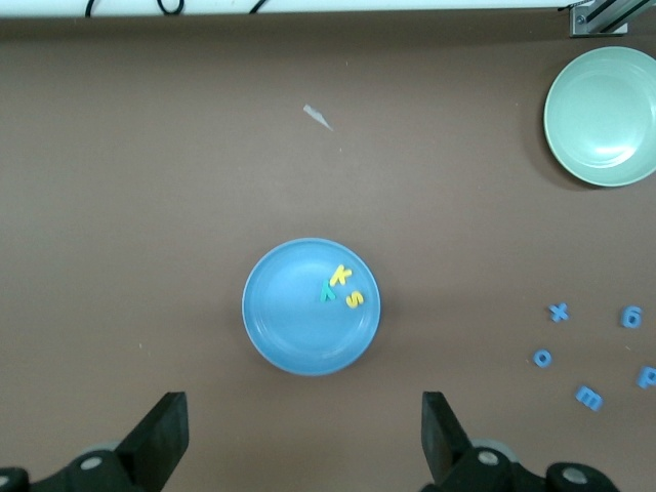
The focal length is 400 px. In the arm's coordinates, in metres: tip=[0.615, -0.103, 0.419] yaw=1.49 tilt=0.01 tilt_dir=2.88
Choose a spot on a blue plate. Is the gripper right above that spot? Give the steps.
Blue plate: at (305, 332)
Spot straight below the gripper: (324, 271)
Offset right in the picture ≈ -0.030 m
Offset up in the picture ≈ -0.091 m
Picture right, in the arm's axes = (cos(yaw), sin(yaw)) = (cos(1.49), sin(1.49)) = (0.081, 0.997)
Picture up, in the arm's axes = (-sin(yaw), cos(yaw)) = (-0.997, 0.081)
Move = offset right * picture right + offset up * picture up = -0.030 * (0.081, 0.997) + (-0.091) * (-0.997, 0.081) = (0.088, -0.037) m
Target = tip + move = (0.615, -0.103) + (0.088, -0.037) = (0.703, -0.140) m
Length of the move = sqrt(0.088^2 + (-0.037)^2) = 0.095 m
Lined up (within 0.02 m)? 0.095 >= 0.02, so no
